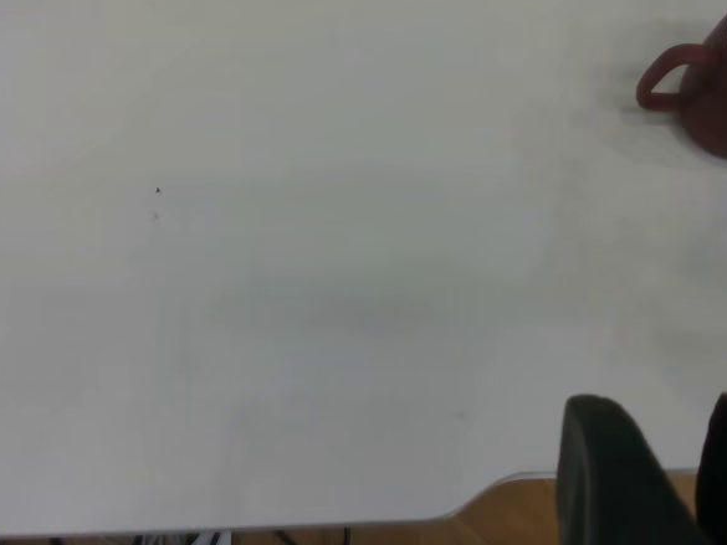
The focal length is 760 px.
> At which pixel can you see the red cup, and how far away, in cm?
(712, 86), 52cm
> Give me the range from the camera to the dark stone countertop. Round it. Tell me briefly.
I'd need a view that shows the dark stone countertop, and this one doesn't.
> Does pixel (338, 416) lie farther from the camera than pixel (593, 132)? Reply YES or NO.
NO
